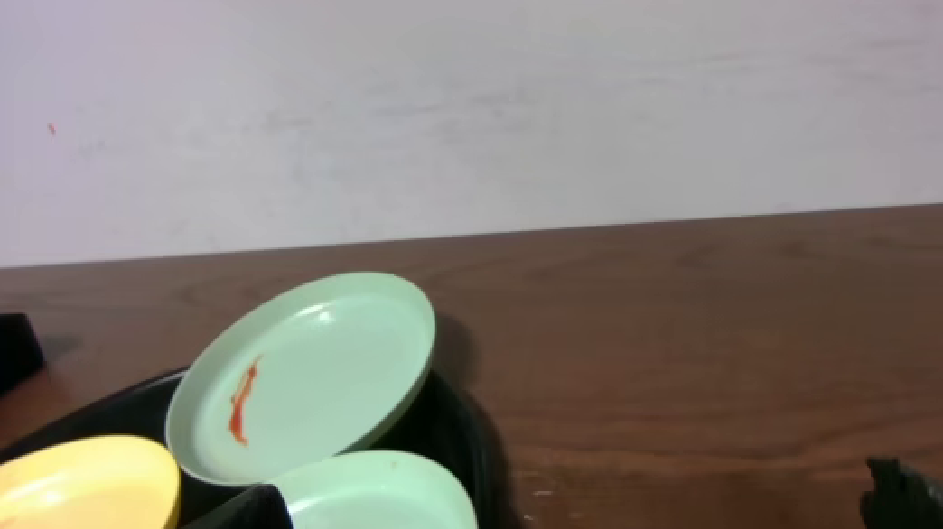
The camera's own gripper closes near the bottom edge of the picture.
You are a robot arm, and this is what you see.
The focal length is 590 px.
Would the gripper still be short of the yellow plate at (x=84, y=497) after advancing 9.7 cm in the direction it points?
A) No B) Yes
B
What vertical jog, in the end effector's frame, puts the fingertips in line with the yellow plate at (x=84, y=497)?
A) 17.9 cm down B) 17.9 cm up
A
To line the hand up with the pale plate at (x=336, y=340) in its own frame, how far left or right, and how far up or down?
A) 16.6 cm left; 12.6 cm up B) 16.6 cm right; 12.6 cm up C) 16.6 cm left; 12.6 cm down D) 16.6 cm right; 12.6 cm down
C
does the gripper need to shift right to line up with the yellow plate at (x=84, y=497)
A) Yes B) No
B
